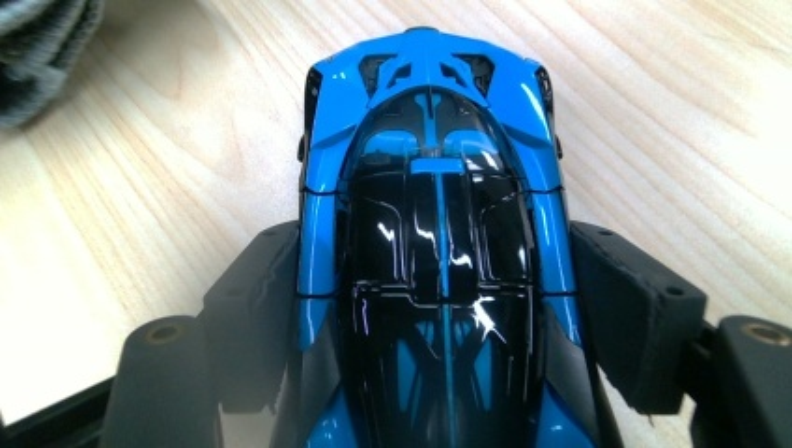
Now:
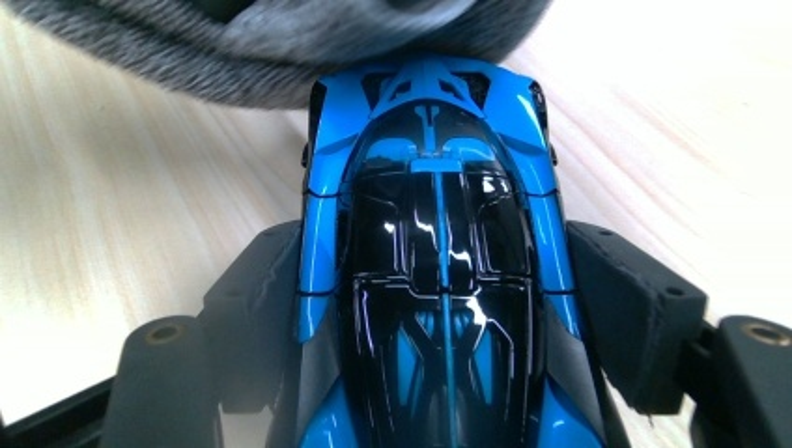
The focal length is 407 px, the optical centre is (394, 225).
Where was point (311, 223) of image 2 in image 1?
moved
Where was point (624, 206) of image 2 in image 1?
[603, 76]
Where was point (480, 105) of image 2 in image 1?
moved
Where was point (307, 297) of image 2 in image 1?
moved
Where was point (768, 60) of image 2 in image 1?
out of view
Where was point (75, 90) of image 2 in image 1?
out of view
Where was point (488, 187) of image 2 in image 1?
moved
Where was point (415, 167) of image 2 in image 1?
moved
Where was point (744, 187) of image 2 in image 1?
[762, 37]
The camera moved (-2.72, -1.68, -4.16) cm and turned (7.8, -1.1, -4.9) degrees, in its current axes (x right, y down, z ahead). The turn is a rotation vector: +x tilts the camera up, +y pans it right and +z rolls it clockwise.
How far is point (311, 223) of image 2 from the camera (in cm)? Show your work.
In image 1: it moved, so can't triangulate
Estimated depth: about 8.4 cm
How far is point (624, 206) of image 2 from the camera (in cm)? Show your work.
In image 1: (603, 76)
Lens distortion: small
Without the rotation = (603, 76) rotated by (-7.8, 1.1, 4.9) degrees = (615, 153)
Parallax in y = 153 - 206 = -53 px
Pixels from centre = 153 - 225 = -72 px
Depth = (focal length * move down - pixels from centre * move ahead) / parallax = (407 * (-1.68) - (-72) * (-4.16)) / (-53) = (-683.76 - 299.52) / (-53) = -983.28 / (-53) = 18.6 cm
